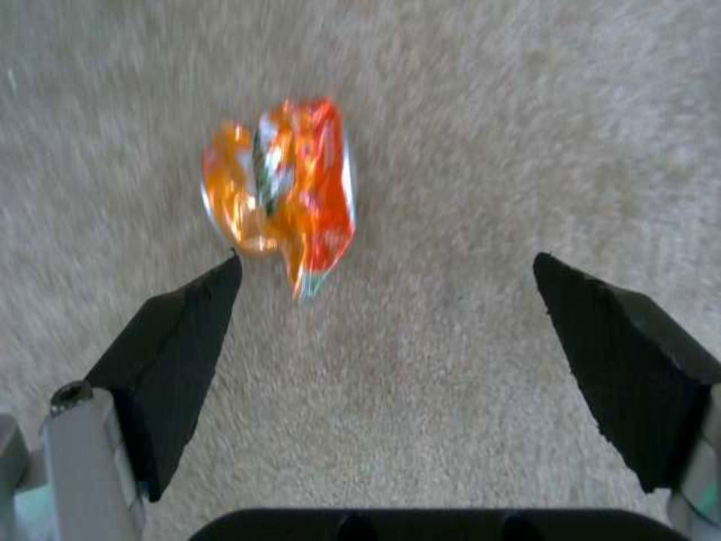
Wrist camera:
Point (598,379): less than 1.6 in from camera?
No.
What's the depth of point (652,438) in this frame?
Estimated at 3.2 in.
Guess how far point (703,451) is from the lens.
The camera is 2.8 in from point (703,451).
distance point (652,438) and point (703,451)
They're about 0.4 in apart.
